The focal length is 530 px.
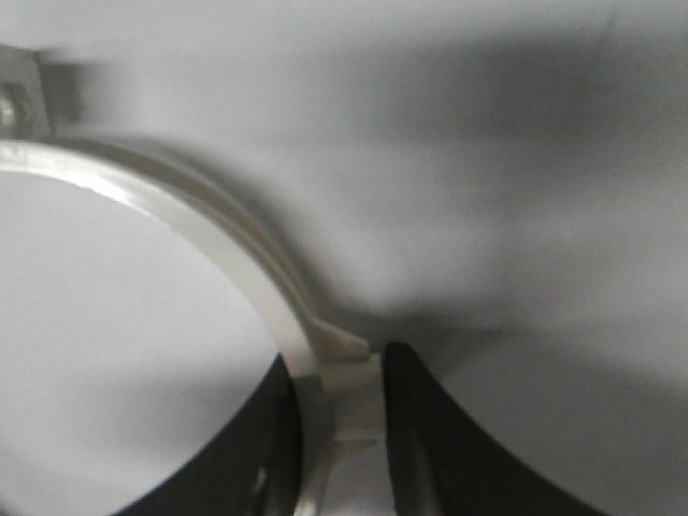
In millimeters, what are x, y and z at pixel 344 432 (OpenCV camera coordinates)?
(1, 37, 105)

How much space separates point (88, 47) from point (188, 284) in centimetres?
5.5

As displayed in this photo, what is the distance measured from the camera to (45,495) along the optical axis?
0.137 meters

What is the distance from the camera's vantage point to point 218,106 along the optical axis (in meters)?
0.113

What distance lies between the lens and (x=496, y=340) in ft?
0.388

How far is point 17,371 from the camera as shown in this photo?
0.131 metres

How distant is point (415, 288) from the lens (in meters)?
0.118

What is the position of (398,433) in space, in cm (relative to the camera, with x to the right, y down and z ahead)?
(0.9, 2.8, 7.9)

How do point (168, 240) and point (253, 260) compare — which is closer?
point (253, 260)

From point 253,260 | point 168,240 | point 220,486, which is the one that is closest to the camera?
point 220,486

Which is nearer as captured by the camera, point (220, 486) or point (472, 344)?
point (220, 486)

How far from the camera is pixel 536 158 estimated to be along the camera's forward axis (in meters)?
0.110

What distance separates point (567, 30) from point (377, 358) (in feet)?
0.248

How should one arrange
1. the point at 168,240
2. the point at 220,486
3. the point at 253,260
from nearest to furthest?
the point at 220,486 → the point at 253,260 → the point at 168,240

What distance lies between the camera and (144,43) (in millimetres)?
112

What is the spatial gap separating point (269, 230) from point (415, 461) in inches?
2.44

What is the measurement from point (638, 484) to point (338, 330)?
0.258 ft

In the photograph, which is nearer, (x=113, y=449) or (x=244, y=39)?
(x=244, y=39)

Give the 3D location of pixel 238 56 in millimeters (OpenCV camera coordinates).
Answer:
(-21, -39, 111)

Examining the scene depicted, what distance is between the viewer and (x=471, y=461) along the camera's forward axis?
0.071 meters

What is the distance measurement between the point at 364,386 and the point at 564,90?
0.234 feet

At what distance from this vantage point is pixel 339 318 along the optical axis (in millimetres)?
121
